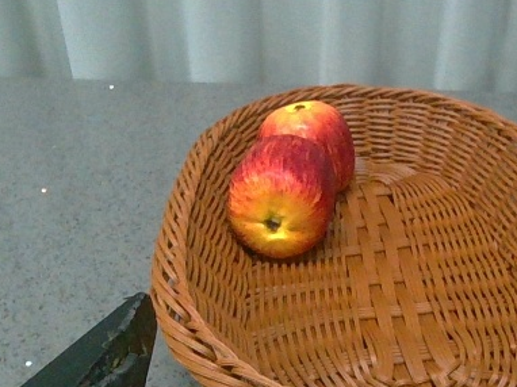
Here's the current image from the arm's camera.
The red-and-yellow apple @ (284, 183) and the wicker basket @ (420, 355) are 5 inches apart.
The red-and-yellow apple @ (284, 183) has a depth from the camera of 12 inches.
